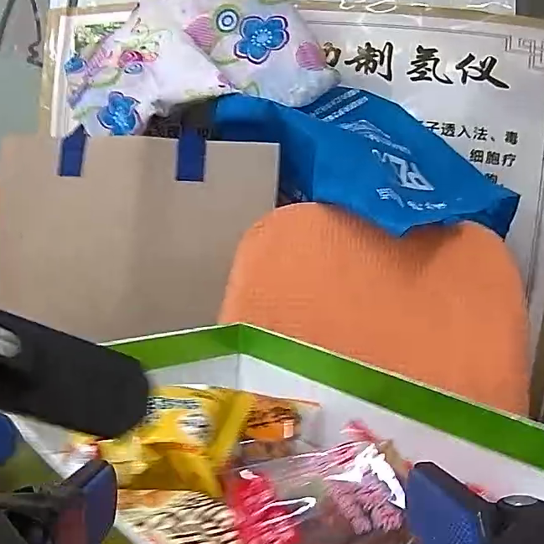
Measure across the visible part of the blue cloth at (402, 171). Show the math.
Physical size ≈ 42.0 cm
Edges: (215, 105), (515, 211)
Size in the image = √((515 - 215)² + (211 - 105)²) = 318 px
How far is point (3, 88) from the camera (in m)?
1.114
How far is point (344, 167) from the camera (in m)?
0.694
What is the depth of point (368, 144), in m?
0.732
